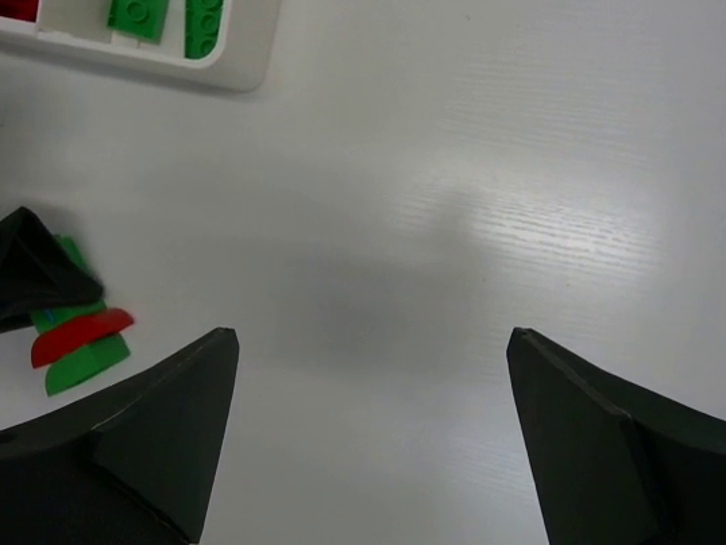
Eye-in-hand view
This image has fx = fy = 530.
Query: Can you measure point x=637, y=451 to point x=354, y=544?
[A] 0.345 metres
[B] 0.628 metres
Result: A
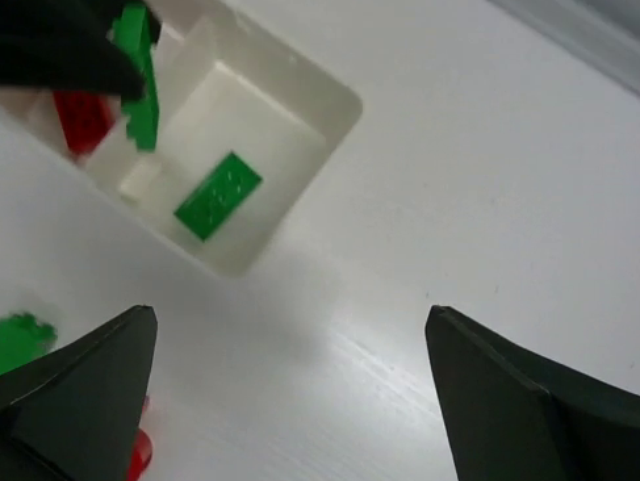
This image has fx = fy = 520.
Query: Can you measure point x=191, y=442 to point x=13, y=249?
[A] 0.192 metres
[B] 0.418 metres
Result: A
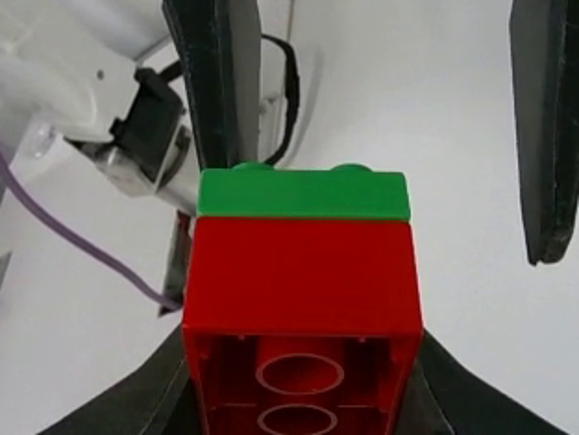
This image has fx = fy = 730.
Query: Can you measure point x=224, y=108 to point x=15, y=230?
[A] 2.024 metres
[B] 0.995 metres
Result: B
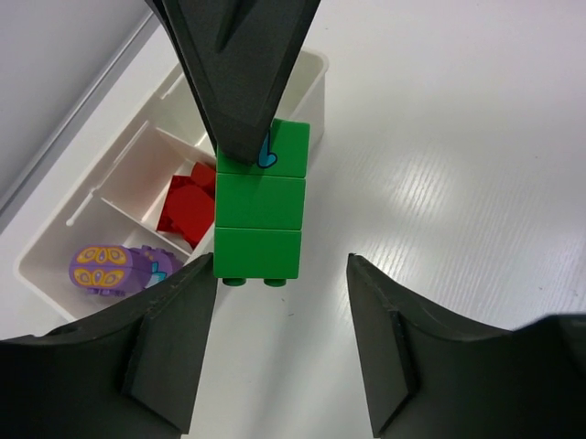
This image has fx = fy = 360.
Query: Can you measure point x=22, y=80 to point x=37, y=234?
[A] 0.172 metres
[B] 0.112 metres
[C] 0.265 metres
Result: C
